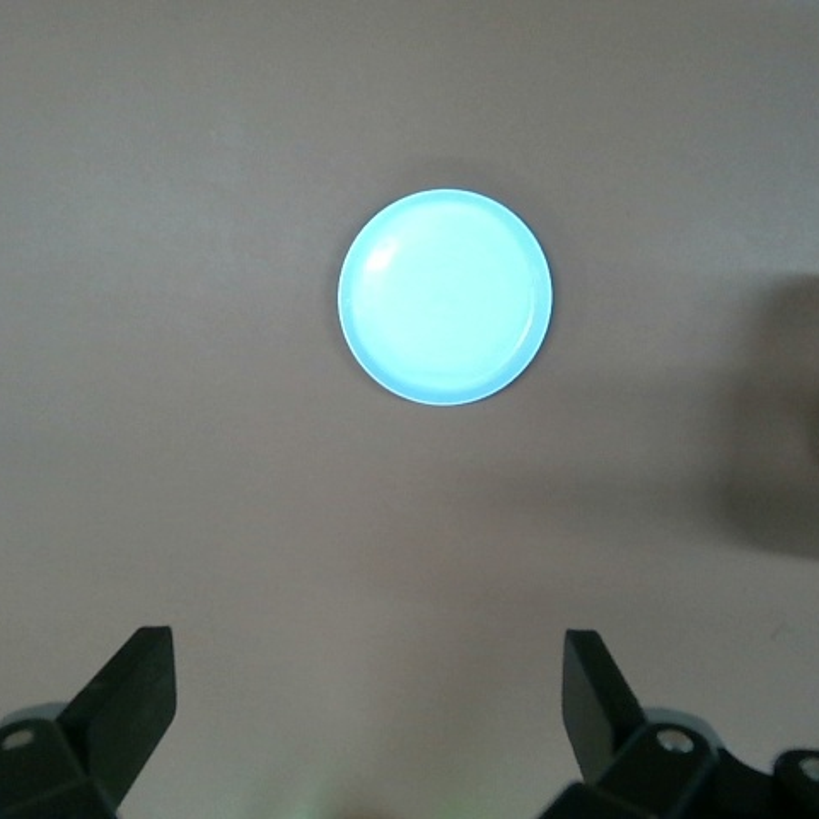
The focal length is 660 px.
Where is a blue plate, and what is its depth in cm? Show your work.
Pixel: (444, 277)
Edges: (445, 190), (445, 405)
Apparent size = 405 - 190 = 215 px
Real size ≈ 18.6 cm
Distance from the camera = focal length × real size / apparent size = 660 × 18.6 / 215 = 57.1 cm
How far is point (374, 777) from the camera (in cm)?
68.3
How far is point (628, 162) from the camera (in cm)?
56.7
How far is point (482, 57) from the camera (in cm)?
55.8
